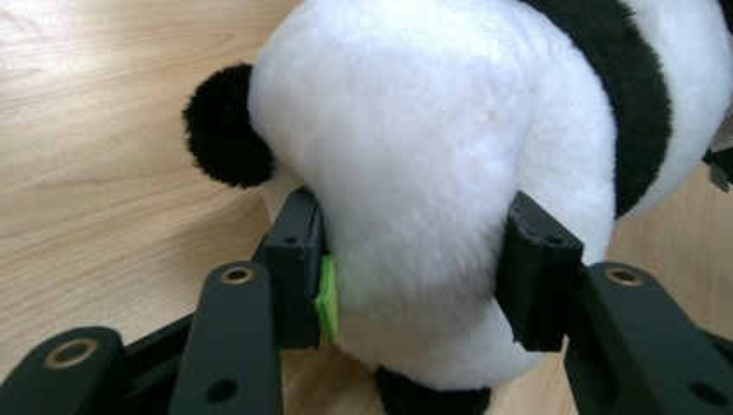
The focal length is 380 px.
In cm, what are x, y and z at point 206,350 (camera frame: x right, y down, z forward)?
(-2.2, 2.0, 5.3)

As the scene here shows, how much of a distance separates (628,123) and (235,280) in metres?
0.124

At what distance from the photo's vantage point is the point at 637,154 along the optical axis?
0.121 metres

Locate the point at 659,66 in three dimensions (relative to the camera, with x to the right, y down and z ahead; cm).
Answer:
(9.5, -4.5, 11.9)

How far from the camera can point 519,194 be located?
0.092 meters

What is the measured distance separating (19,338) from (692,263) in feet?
1.275

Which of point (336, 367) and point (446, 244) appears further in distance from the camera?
point (336, 367)

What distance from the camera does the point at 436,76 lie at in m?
0.095

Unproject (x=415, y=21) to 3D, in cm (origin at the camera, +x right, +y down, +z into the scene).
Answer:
(1.4, -4.9, 9.9)

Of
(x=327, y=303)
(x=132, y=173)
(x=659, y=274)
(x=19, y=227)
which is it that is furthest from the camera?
(x=659, y=274)

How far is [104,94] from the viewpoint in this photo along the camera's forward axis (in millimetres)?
164

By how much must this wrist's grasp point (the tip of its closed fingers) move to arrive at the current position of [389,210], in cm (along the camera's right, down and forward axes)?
(-0.4, -0.6, -1.8)

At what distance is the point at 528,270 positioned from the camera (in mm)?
74

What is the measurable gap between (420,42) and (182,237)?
11.0cm

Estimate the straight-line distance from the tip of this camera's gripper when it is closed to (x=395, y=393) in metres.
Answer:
0.054

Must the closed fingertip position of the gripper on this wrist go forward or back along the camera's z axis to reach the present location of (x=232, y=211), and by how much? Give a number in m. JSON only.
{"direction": "forward", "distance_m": 0.044}

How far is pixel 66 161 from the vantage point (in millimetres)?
141

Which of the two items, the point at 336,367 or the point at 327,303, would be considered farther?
the point at 336,367

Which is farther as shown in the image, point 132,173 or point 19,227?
point 132,173

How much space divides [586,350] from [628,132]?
8.4 cm

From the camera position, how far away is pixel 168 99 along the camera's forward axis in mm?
176

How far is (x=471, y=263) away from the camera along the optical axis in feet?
0.278

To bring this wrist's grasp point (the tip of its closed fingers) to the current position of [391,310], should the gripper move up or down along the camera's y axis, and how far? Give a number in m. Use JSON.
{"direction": "down", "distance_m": 0.022}

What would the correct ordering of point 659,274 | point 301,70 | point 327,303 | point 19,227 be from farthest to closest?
1. point 659,274
2. point 19,227
3. point 301,70
4. point 327,303

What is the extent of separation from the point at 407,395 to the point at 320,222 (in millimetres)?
66

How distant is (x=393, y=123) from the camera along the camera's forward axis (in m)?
0.093

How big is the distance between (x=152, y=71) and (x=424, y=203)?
0.536 feet
